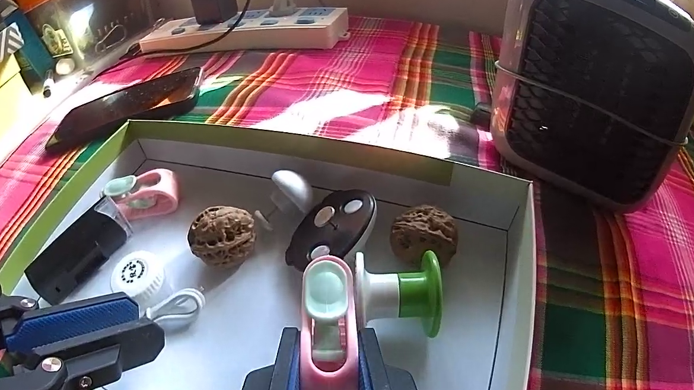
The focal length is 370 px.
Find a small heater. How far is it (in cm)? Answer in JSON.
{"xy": [601, 65], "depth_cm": 11.9}
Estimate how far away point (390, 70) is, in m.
0.287
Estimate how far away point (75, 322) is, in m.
0.113
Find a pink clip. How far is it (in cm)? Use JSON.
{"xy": [328, 314], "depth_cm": 11.3}
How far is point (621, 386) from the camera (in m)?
0.116
